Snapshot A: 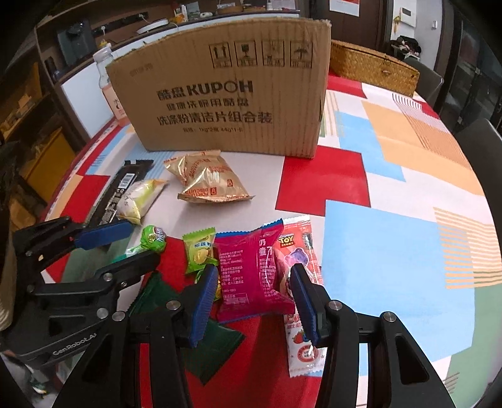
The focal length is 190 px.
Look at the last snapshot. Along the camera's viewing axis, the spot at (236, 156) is 22 centimeters out.
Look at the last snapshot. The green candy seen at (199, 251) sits 15 centimeters from the camera.
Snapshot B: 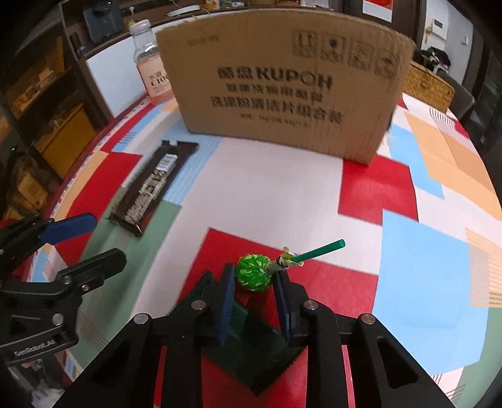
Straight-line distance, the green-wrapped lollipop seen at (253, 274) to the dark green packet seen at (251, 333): 5 centimeters.
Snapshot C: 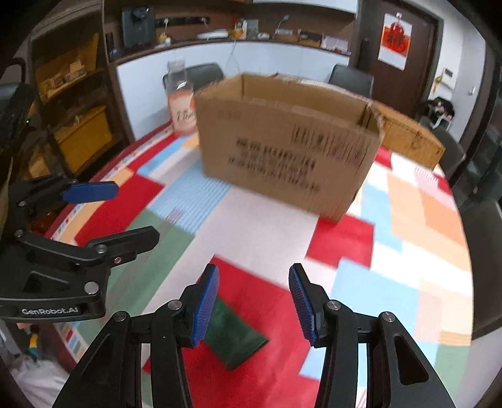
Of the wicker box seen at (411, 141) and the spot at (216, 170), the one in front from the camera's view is the spot at (216, 170).
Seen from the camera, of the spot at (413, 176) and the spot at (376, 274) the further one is the spot at (413, 176).
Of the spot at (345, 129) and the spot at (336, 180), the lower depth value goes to the spot at (345, 129).
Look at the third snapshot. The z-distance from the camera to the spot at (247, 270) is 23 centimeters.
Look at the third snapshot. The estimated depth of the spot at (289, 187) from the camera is 26 centimeters.
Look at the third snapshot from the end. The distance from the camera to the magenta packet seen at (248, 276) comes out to 12 centimeters.
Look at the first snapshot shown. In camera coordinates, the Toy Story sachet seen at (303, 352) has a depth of 11 centimeters.
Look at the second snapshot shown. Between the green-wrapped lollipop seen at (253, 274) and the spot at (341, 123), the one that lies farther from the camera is the spot at (341, 123).
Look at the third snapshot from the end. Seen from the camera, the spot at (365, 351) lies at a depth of 11 centimeters.
